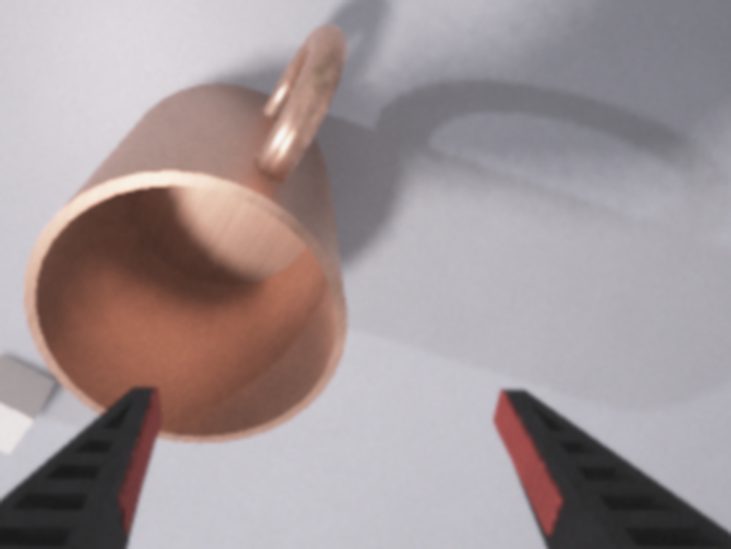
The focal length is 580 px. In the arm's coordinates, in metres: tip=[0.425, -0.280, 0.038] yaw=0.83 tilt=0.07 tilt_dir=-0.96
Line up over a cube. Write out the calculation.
Cube: pixel (3, 405)
Going straight down, the gripper lands at: (313, 181)
Gap right in the image: about -0.143 m
Gap up in the image: about -0.102 m
Image right, in the arm's axes = (cos(yaw), sin(yaw)) = (cos(0.83), sin(0.83)) = (0.675, 0.738)
Image up, in the arm's axes = (-sin(yaw), cos(yaw)) = (-0.738, 0.675)
Move = gap right * image right + gap up * image up = -0.143 * (0.675, 0.738) + (-0.102) * (-0.738, 0.675) = (-0.021, -0.174) m
Goal = tip + move = (0.425, -0.280) + (-0.021, -0.174) = (0.404, -0.454) m
Length of the move = sqrt((-0.021)^2 + (-0.174)^2) = 0.175 m
Lined up before the move (within 0.02 m)? 0.175 >= 0.02, so no
